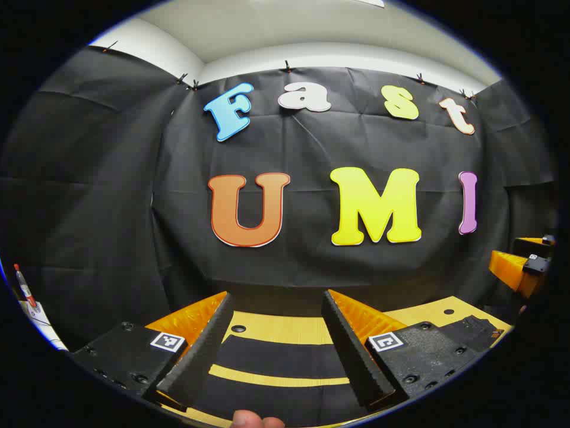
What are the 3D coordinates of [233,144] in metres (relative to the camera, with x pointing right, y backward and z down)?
(-0.213, -0.726, -0.332)

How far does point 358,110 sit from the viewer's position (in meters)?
0.655

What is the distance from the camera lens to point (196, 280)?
688 mm

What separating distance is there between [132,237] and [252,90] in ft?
3.031

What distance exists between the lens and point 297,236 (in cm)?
64.2

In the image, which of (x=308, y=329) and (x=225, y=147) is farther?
(x=225, y=147)

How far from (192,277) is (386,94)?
1288 mm

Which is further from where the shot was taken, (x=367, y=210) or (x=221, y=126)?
(x=221, y=126)

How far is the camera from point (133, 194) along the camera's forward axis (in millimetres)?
608

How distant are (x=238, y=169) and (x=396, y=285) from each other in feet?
2.591

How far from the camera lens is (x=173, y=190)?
2.292 feet

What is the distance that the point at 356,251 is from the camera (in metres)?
0.599

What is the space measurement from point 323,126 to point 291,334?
87.9cm

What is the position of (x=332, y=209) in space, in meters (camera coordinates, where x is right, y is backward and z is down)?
(0.163, -0.632, -0.017)

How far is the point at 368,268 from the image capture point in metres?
0.588

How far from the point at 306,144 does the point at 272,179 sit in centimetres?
20.1

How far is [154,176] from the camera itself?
69.7 cm

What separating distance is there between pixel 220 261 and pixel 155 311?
426 millimetres

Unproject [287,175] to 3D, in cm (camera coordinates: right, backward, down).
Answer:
(0.8, -67.7, -16.0)

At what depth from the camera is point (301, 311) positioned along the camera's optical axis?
0.645 m
